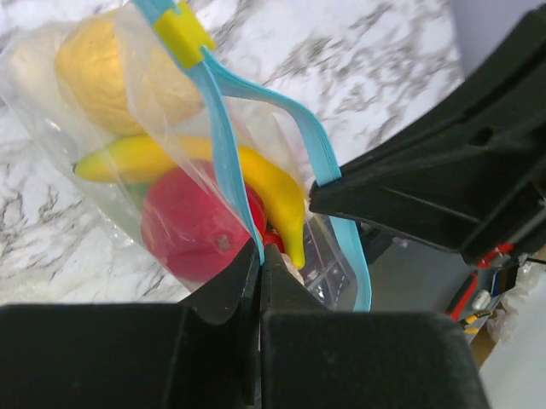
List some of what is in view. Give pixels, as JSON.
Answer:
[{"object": "yellow slider", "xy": [183, 34]}]

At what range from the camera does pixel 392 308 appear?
2.123 ft

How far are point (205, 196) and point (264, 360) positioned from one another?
0.527 ft

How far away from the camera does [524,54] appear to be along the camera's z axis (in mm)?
128

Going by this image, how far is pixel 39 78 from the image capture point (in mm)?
252

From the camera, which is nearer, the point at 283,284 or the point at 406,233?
the point at 283,284

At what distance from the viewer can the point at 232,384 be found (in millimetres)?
65

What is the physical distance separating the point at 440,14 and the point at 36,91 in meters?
0.631

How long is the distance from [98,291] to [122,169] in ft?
0.656

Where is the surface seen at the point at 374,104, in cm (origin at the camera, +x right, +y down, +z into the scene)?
(15.8, -16.6, 52.9)

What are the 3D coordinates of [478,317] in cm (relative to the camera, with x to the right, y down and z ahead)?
(49.2, 26.4, 80.2)

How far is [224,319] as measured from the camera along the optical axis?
0.064m

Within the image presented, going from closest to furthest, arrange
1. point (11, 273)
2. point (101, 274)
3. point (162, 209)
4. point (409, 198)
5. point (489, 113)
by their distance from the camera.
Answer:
point (489, 113) < point (409, 198) < point (162, 209) < point (11, 273) < point (101, 274)

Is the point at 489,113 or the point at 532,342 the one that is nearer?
the point at 489,113

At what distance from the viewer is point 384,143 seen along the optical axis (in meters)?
0.159

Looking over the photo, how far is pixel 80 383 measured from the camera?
0.093ft

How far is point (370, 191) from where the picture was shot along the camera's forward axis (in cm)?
16.0

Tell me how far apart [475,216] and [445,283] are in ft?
2.215
